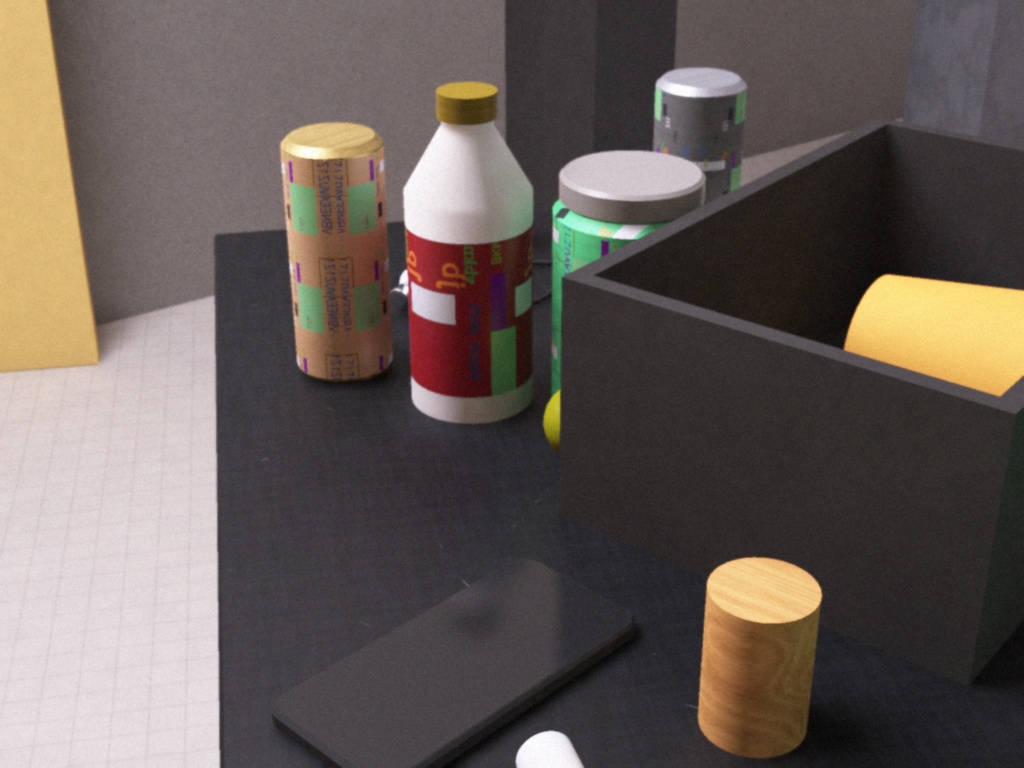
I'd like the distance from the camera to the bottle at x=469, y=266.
71.8 cm.
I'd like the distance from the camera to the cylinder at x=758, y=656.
50.9 cm.
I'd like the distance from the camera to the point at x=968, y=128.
202.2 cm.
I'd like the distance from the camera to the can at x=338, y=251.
75.9 cm.
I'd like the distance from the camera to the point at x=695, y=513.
62.3 cm.
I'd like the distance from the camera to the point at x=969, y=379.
66.6 cm.
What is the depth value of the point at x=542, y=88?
229.9 cm.
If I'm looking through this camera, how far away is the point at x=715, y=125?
84.2 cm.
